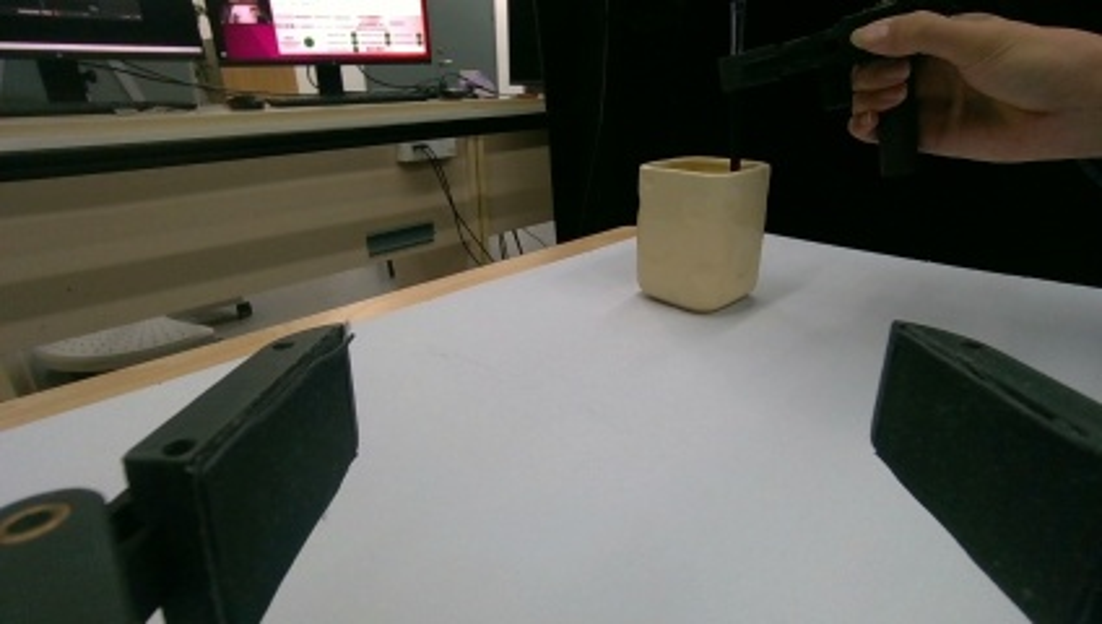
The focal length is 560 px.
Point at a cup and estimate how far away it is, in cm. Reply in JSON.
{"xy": [703, 201], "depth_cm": 40.6}
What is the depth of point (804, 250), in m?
0.601
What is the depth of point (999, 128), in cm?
34.9
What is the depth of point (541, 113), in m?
1.452
